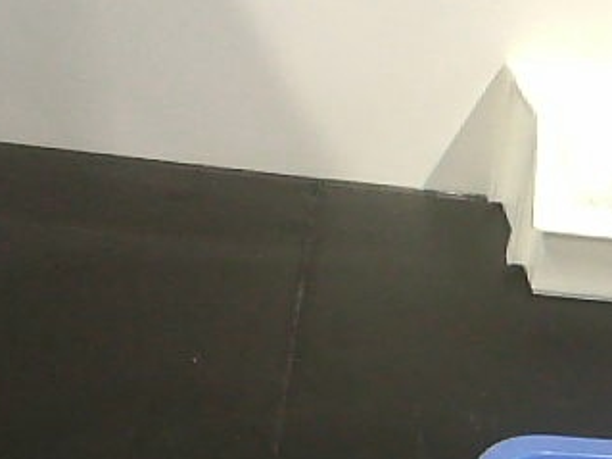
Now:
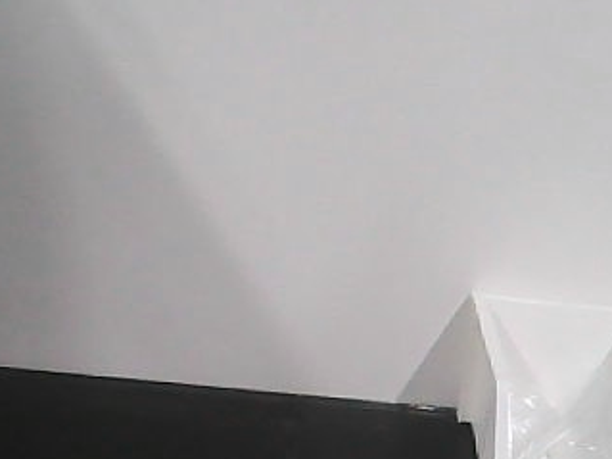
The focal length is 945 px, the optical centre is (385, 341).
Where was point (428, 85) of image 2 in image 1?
out of view
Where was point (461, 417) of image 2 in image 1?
[492, 197]
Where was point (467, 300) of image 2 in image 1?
[500, 71]
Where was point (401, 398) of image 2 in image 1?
[429, 184]
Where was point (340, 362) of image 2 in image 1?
[364, 142]
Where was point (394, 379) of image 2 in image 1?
[420, 160]
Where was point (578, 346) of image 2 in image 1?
out of view
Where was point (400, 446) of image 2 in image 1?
[428, 219]
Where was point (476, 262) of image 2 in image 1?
[510, 26]
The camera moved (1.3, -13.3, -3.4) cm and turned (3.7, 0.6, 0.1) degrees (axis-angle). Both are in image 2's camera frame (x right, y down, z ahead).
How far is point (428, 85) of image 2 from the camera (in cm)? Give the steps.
Same point in image 1: out of view, so can't triangulate
Depth by eye ≈ 74.2 cm
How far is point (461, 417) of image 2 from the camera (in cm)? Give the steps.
Same point in image 1: (492, 197)
Lens distortion: small
Without the rotation = (492, 197) rotated by (-3.7, -0.6, -0.1) degrees = (481, 259)
Disparity in y = 259 − 417 = -158 px
Pixels from centre = 259 − 341 = -82 px
Depth = (focal length × move down − pixels from centre × move ahead) ÷ disparity = (945 × (-13.3) − (-82) × (-3.4)) ÷ (-158) = (-12568.5 − 278.8) ÷ (-158) = -12847.3 ÷ (-158) = 81.3 cm
